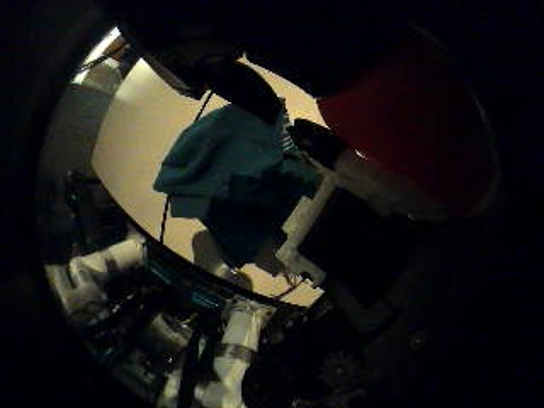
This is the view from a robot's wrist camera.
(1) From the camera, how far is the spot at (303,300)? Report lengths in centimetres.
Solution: 24.7 cm
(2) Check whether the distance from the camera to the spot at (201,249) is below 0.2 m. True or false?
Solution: false
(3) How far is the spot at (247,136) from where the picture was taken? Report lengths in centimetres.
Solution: 17.6 cm
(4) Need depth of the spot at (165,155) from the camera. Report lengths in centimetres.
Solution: 24.7 cm
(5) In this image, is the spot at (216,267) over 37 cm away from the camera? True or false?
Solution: false
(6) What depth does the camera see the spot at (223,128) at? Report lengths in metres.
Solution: 0.169 m
